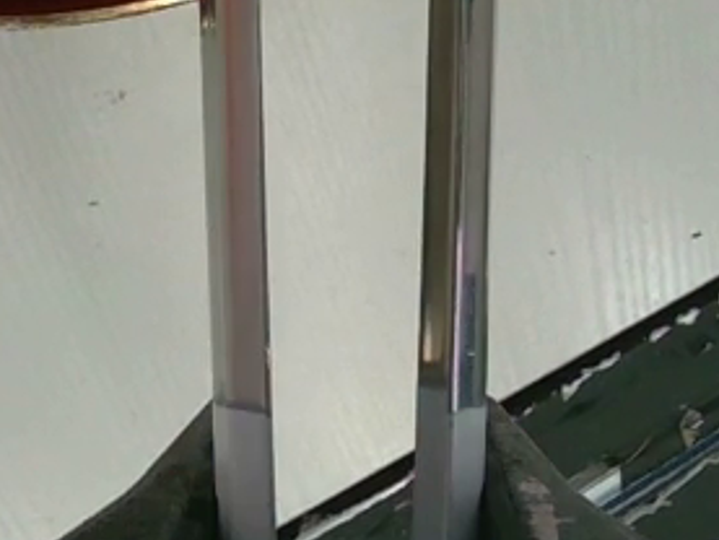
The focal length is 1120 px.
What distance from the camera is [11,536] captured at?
297 mm

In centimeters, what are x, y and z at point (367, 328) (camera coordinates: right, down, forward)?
(0.2, 1.7, 32.0)

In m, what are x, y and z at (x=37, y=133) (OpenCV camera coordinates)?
(-0.073, -0.031, 0.255)

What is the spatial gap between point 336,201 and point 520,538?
0.21 metres

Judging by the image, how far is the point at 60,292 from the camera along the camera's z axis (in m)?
0.27

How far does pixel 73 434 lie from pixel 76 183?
0.07m

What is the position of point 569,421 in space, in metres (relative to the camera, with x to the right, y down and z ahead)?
(0.070, 0.051, 0.374)

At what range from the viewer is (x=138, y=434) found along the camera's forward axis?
11.85 inches

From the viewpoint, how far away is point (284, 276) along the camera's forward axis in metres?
0.30

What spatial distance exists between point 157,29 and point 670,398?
228 millimetres

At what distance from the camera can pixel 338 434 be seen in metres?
0.33

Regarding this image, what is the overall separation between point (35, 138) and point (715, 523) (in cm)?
30.0

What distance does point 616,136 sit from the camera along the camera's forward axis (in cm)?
33.1

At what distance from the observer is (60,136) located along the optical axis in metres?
0.26

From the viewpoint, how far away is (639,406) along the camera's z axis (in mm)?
385

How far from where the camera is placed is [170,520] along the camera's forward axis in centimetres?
9.6

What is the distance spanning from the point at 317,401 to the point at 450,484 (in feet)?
0.70
